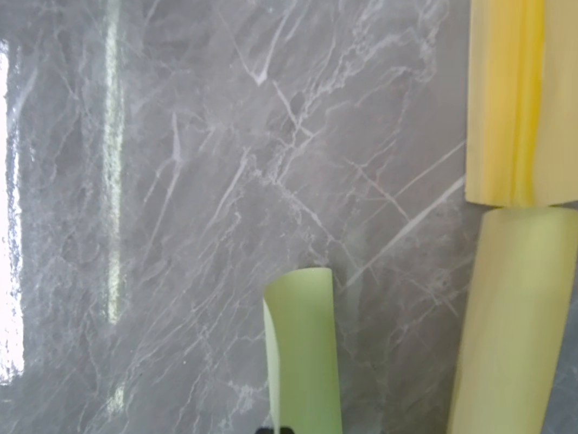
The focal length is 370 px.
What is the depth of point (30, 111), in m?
0.110
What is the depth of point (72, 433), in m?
0.130
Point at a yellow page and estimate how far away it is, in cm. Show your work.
Position in the image: (522, 277)
Edges: (458, 362), (552, 379)
Size in the image = sqrt((552 - 458)^2 + (379 - 362)^2) = 96 px
Real size ≈ 3.4 cm
Depth = focal length * real size / size in the image = 370 * 3.4 / 96 = 13.1 cm
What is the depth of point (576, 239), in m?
0.123
